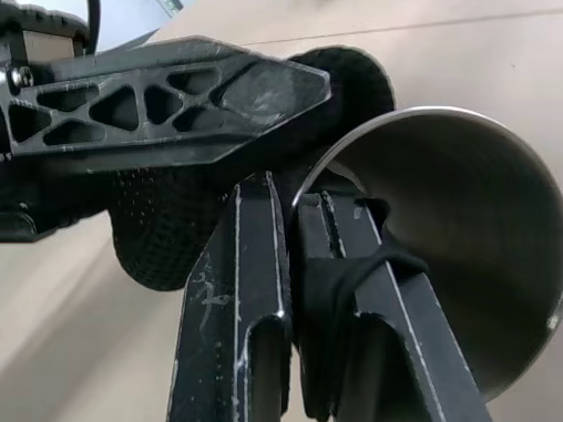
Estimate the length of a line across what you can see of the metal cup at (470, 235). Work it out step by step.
Actual size ≈ 5.4 cm
Edge pixels: (361, 126), (558, 323)
Size in pixels = √((558 - 361)² + (323 - 126)²) = 279 px
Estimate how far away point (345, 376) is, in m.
0.062
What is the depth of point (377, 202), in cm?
7.6
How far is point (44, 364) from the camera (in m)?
0.213
